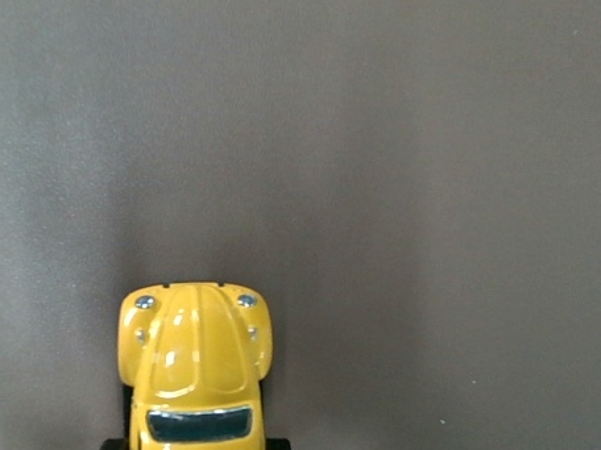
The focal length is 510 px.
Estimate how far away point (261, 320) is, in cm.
15.6
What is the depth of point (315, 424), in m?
0.18
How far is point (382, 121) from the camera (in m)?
0.18
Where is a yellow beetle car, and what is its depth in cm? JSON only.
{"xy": [193, 338], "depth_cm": 14.4}
